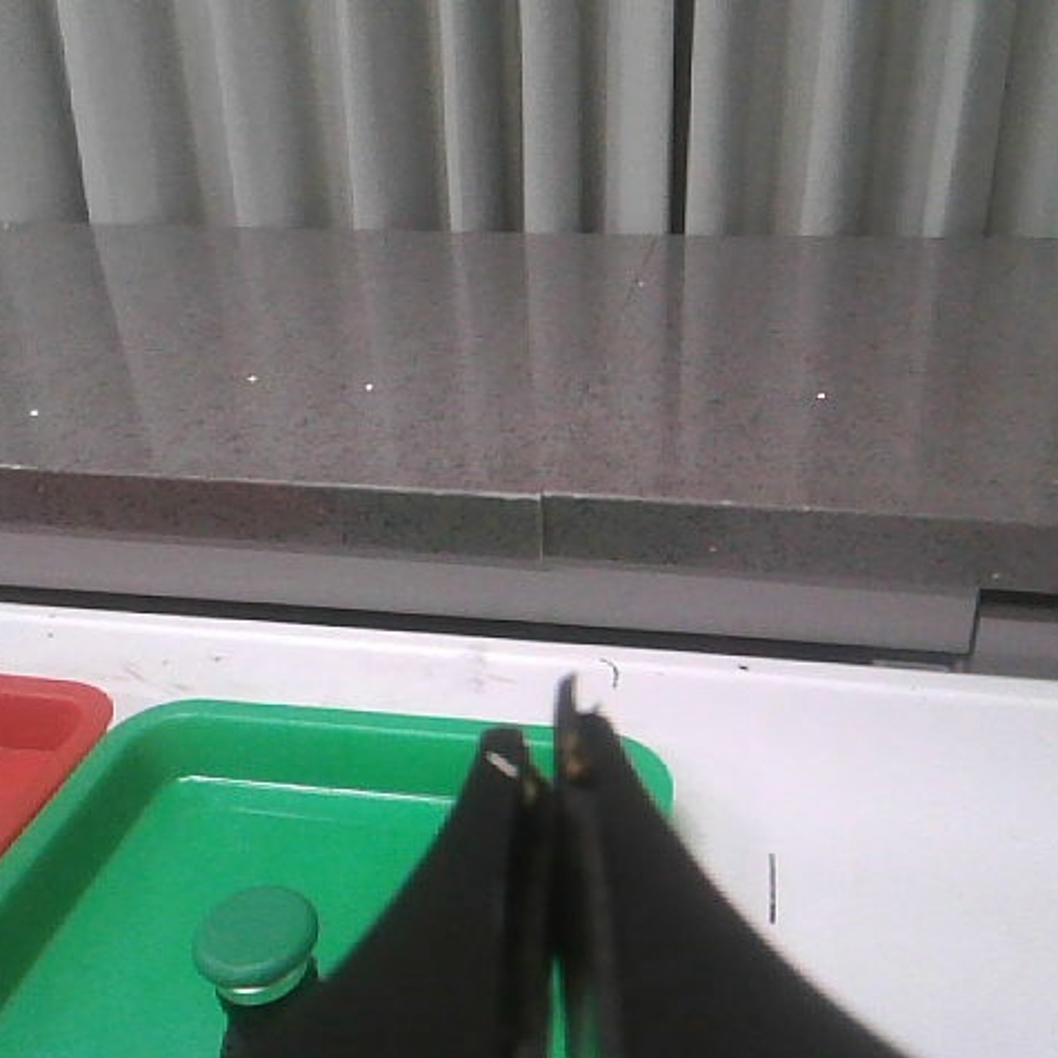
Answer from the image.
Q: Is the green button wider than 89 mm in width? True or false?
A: false
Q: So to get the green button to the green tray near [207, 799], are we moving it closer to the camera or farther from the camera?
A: farther
